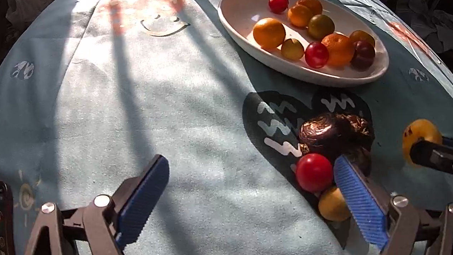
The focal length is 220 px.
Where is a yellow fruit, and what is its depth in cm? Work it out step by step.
Position in the image: (269, 33)
Endpoints: (258, 21), (280, 44)
Apparent size = √((280 − 258)² + (44 − 21)²) = 32 px
Real size ≈ 3.7 cm
Distance = focal length × real size / apparent size = 220 × 3.7 / 32 = 25.4 cm
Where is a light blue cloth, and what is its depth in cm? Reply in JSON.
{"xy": [88, 96], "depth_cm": 17.3}
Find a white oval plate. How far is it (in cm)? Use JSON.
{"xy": [242, 6], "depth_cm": 31.9}
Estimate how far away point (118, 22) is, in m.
0.259
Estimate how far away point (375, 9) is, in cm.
48.1
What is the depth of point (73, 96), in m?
0.168
